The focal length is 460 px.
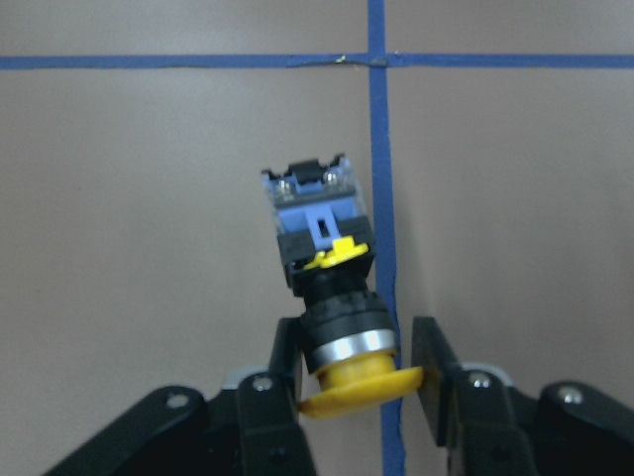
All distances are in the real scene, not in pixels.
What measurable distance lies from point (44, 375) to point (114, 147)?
11.4cm

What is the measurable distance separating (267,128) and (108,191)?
8.6 cm

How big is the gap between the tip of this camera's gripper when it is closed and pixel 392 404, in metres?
0.05

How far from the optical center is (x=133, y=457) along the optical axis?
8.8 centimetres

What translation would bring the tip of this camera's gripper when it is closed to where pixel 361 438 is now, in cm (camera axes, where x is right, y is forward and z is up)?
(0.3, 2.7, -4.3)

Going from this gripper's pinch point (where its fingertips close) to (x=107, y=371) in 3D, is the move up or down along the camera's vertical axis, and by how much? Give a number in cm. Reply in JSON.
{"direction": "down", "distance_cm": 1.9}

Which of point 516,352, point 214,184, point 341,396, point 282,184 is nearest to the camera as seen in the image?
point 341,396

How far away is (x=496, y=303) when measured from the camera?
0.20m

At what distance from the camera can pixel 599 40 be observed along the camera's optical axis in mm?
261

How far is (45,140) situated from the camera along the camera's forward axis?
0.795 ft

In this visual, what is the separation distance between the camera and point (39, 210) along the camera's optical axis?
0.23 metres

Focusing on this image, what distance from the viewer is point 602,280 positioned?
0.21 meters

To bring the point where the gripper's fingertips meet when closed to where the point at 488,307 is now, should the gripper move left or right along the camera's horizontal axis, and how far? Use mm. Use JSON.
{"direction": "right", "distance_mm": 61}

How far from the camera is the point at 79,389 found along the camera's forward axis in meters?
0.20

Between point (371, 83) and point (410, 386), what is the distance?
0.574 feet

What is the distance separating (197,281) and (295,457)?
14.3 cm

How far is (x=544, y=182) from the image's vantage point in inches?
8.95

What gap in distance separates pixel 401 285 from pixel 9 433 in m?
0.18

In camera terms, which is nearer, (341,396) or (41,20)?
(341,396)

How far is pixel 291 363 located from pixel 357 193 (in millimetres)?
58

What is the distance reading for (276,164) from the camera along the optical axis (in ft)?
0.77

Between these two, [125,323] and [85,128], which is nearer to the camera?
[125,323]

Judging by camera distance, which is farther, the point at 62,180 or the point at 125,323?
the point at 62,180

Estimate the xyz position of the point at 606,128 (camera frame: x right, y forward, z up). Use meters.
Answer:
(0.146, 0.239, 0.056)

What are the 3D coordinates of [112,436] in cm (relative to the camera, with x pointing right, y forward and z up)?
(-4.3, 9.4, -4.1)

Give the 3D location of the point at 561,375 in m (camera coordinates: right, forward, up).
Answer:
(0.099, 0.193, -0.058)

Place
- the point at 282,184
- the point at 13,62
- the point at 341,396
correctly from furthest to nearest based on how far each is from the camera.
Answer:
the point at 13,62 > the point at 282,184 > the point at 341,396
